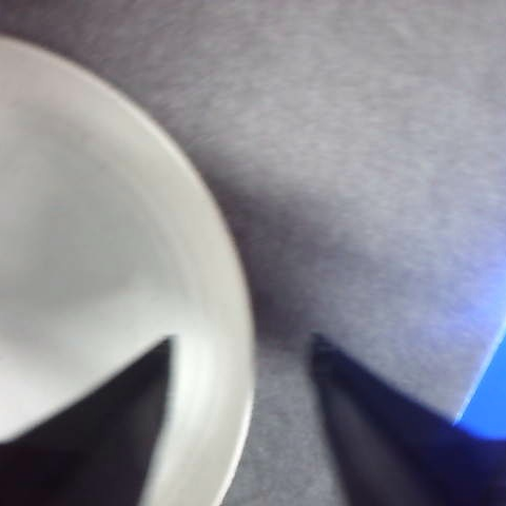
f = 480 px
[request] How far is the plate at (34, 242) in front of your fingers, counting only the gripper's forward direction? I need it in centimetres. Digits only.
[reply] 4.3
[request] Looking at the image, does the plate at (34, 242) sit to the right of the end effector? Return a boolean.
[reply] False
